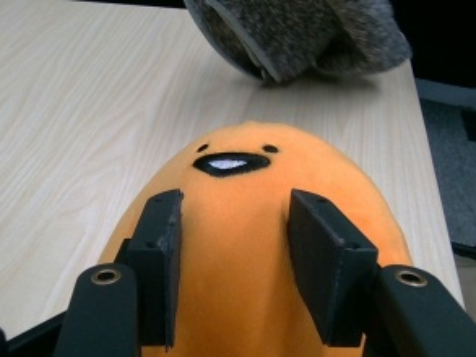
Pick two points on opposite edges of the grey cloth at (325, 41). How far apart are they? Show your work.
Real size ~ 15.1 cm
Edge pixels: (210, 41), (405, 41)
Apparent size = 405 - 210 = 195 px
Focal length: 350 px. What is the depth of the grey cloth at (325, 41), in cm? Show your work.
Depth = focal length * real size / apparent size = 350 * 15.1 / 195 = 27.1 cm
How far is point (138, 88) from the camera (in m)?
0.336
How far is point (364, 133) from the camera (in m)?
0.285
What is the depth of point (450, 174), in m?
1.133
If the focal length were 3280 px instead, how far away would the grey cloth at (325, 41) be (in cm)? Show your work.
Depth = focal length * real size / apparent size = 3280 * 15.1 / 195 = 254.0 cm
